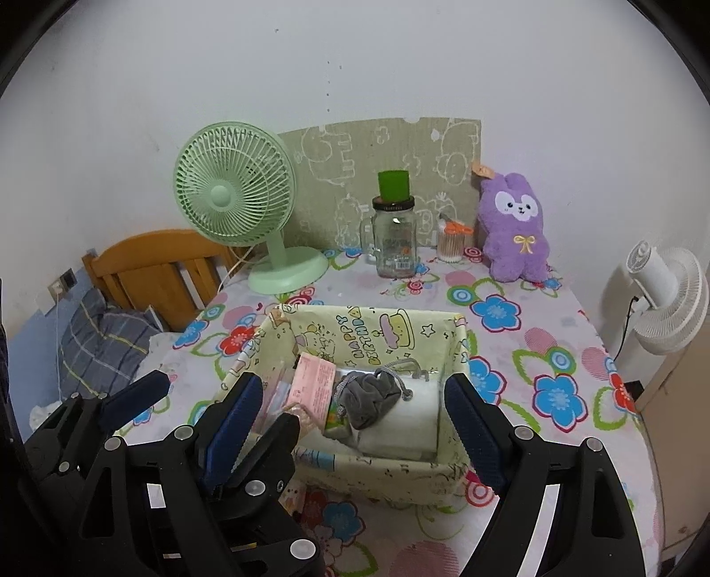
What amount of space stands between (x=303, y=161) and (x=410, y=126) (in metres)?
0.23

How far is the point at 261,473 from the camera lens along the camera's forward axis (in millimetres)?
79

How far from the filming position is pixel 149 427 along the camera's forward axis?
26.9 centimetres

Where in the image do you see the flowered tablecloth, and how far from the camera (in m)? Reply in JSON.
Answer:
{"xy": [554, 355], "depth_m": 0.288}

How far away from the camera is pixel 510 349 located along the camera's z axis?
0.31m

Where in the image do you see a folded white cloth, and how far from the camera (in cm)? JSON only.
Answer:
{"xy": [420, 420], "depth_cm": 22.6}

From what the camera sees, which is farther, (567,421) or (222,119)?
(222,119)

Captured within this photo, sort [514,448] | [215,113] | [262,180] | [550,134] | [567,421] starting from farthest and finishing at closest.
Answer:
[215,113], [550,134], [262,180], [567,421], [514,448]

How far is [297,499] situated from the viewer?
187 mm

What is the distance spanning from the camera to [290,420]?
108 mm

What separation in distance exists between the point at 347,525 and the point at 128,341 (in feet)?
2.96

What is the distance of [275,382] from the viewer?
0.26 meters

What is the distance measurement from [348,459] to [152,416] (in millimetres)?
316

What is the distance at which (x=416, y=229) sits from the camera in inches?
17.22

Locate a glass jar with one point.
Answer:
(394, 242)

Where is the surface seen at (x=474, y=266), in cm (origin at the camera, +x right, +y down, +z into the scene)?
(23.4, -7.2, 48.5)

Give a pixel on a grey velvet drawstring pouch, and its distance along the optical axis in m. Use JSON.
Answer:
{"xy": [365, 399], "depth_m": 0.212}

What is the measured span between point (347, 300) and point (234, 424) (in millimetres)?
372

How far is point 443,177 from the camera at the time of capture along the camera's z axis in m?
0.49

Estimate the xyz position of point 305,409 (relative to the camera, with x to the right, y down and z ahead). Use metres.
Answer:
(-0.042, 0.095, 0.231)

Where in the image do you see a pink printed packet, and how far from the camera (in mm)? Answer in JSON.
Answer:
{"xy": [313, 389], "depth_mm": 251}

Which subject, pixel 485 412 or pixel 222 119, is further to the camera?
pixel 222 119
